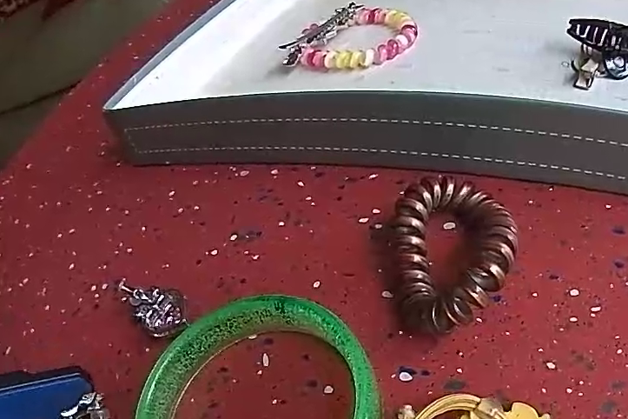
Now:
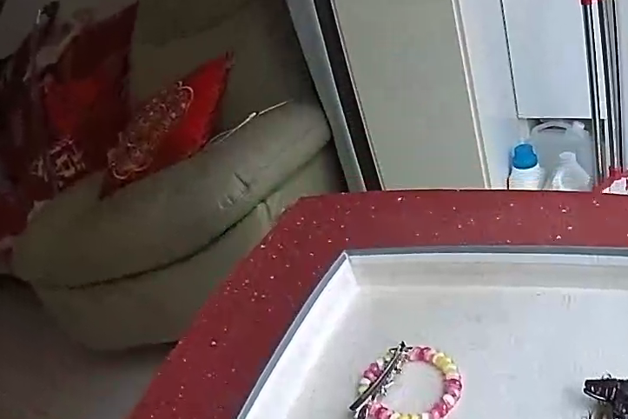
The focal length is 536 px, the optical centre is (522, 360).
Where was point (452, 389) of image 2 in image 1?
[407, 32]
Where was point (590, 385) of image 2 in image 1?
[575, 24]
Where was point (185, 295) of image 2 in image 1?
hidden
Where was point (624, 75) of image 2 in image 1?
out of view
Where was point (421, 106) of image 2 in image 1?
out of view
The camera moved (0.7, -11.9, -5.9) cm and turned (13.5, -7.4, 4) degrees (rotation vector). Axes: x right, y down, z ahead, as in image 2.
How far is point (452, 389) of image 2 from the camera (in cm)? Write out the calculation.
In image 1: (407, 32)
Lens distortion: too large to triangulate
Depth by eye ≈ 32.5 cm
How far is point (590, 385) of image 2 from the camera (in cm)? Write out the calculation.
In image 1: (575, 24)
Lens distortion: too large to triangulate
Depth by eye ≈ 30.2 cm
